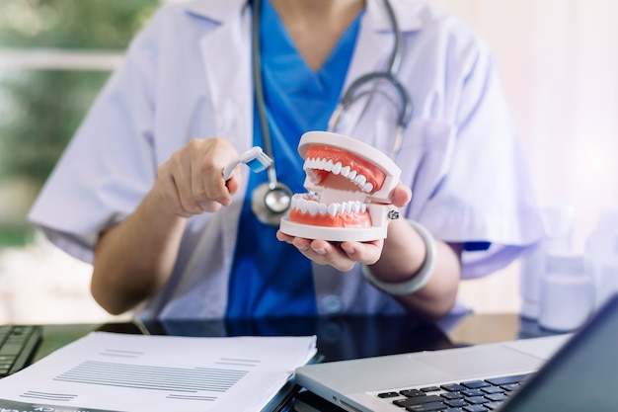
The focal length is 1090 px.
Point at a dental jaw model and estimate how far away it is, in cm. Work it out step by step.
Position in the image: (342, 190)
Opposite edges: (326, 239), (357, 140)
Size in pixels = √((357 − 326)² + (239 − 140)²) = 104 px
Physical size ≈ 8.2 cm
Distance = focal length × physical size / size in pixels = 1090 × 8.2 / 104 = 85.9 cm
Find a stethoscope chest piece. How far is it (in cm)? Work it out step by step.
Position in the image: (270, 203)
Opposite edges: (260, 220), (282, 184)
Size in pixels = √((282 − 260)² + (220 − 184)²) = 42 px
Physical size ≈ 4.7 cm
Distance = focal length × physical size / size in pixels = 1090 × 4.7 / 42 = 122.0 cm
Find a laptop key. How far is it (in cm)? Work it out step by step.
Position in the image: (419, 400)
Opposite edges: (393, 402), (442, 398)
Size in pixels = √((442 − 393)² + (402 − 398)²) = 49 px
Physical size ≈ 3.8 cm
Distance = focal length × physical size / size in pixels = 1090 × 3.8 / 49 = 84.5 cm
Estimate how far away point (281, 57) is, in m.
1.31
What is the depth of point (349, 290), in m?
1.28
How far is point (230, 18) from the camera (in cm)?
132.7
